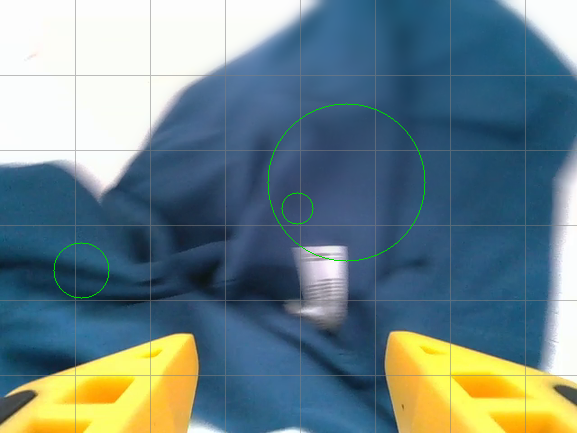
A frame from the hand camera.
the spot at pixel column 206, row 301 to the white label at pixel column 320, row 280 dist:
71 millimeters
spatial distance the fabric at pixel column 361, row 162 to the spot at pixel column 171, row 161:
137 millimeters
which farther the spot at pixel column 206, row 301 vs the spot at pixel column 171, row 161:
the spot at pixel column 171, row 161
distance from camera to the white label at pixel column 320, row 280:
226 millimeters
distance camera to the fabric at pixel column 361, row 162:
232 millimeters
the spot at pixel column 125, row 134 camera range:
361 millimeters
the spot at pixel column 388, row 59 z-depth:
229 millimeters
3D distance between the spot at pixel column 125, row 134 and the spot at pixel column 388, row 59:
266 millimeters
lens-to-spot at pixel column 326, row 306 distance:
223 millimeters
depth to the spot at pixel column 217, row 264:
226 millimeters
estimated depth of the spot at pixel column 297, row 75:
232 millimeters
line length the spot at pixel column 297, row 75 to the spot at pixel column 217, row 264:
134 millimeters
